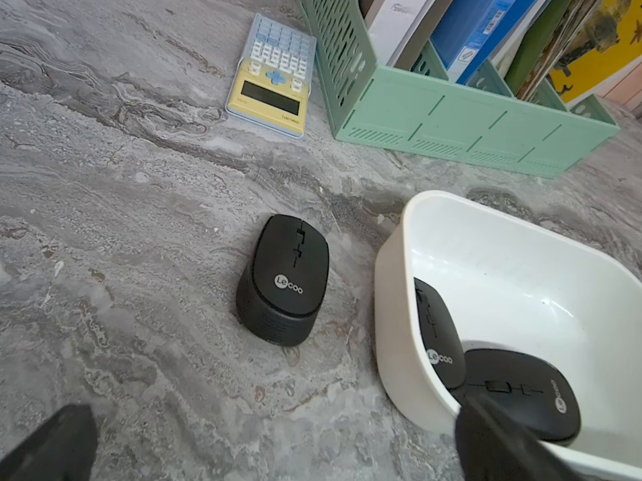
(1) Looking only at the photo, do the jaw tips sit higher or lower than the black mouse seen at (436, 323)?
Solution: In the photo, the jaw tips appear lower than the black mouse seen at (436, 323).
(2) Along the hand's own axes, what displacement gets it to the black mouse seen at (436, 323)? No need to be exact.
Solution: Go 11 centimeters right, 11 centimeters down and 14 centimeters forward.
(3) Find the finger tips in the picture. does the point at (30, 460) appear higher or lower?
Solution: The point at (30, 460) is lower in the picture.
